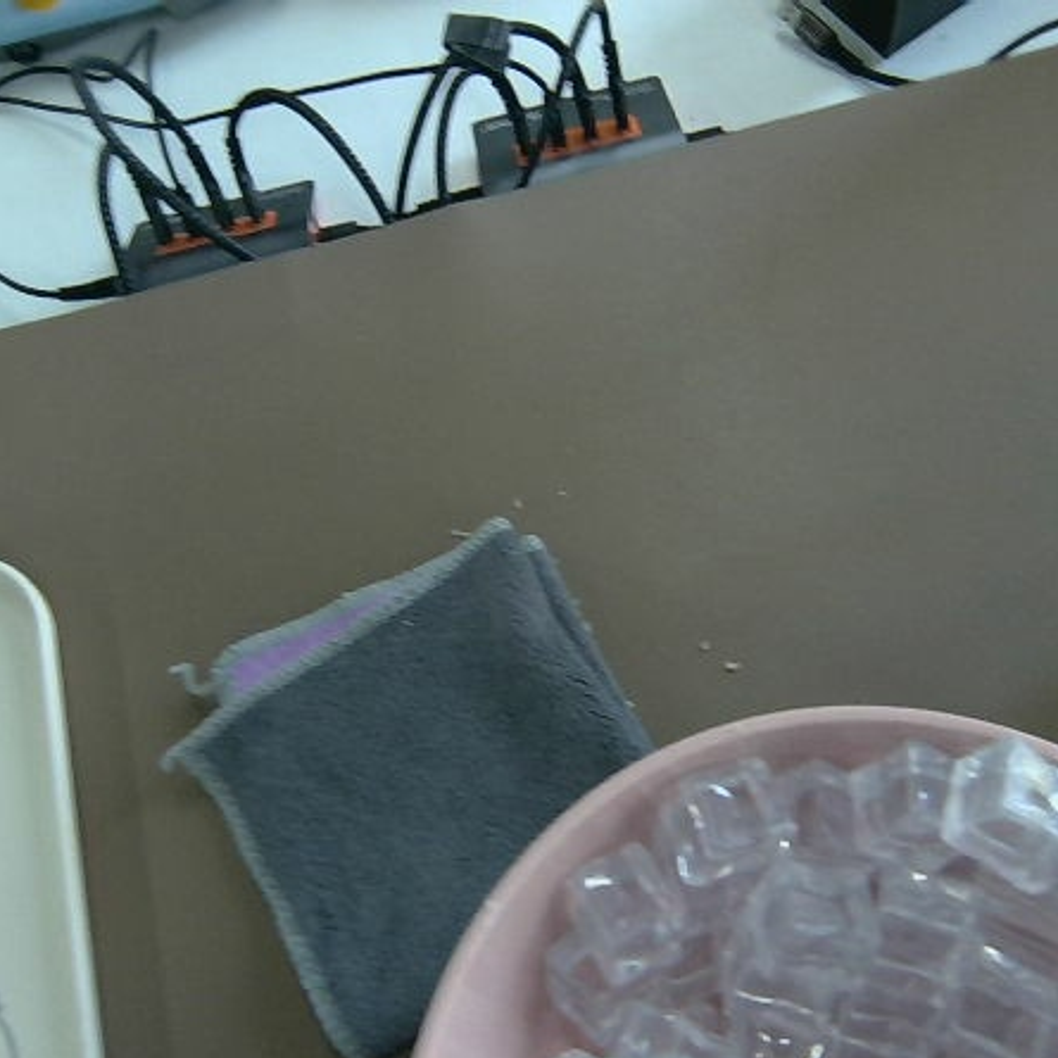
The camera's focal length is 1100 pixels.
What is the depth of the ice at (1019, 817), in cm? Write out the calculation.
Real span ≈ 2.8 cm
Endpoints: (990, 868), (1052, 763)
Span in pixels = sqrt((1052 - 990)^2 + (868 - 763)^2) = 122 px
Distance = focal length * real span / span in pixels = 1100 * 2.8 / 122 = 25.2 cm
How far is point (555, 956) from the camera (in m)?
0.27
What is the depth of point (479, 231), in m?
0.43
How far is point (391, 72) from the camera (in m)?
0.59
